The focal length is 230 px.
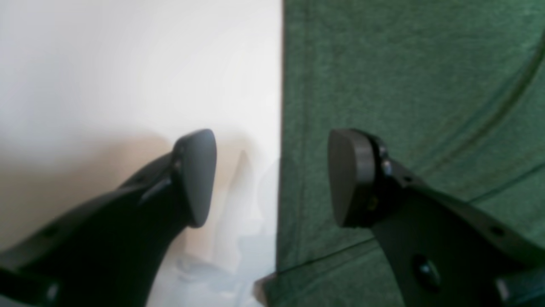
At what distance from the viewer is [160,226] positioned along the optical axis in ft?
0.24

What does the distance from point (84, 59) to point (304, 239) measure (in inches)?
7.35

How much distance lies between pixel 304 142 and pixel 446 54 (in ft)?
0.44

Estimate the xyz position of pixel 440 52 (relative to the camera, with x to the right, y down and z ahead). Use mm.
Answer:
(127, -80, 178)

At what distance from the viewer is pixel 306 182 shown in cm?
16.5

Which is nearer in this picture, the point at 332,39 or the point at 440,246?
the point at 440,246

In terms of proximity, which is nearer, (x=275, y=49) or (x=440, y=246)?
(x=440, y=246)

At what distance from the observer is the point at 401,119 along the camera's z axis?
0.17 meters

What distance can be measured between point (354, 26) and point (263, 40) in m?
0.07

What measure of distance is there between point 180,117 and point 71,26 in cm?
8.7

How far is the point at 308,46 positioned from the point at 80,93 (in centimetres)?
15.1

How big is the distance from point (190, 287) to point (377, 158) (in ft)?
0.49

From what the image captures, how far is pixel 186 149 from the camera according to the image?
80 mm

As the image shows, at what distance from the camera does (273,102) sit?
0.523 ft

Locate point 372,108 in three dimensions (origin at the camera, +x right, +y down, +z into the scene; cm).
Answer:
(7.1, -3.6, 17.1)

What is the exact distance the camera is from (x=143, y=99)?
0.487 ft

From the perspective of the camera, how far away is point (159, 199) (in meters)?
0.07

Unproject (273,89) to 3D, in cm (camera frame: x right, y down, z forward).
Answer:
(-0.3, -4.6, 15.9)

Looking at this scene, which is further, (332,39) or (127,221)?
(332,39)

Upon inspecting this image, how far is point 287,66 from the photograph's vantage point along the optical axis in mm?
159

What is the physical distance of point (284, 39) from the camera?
0.16 m
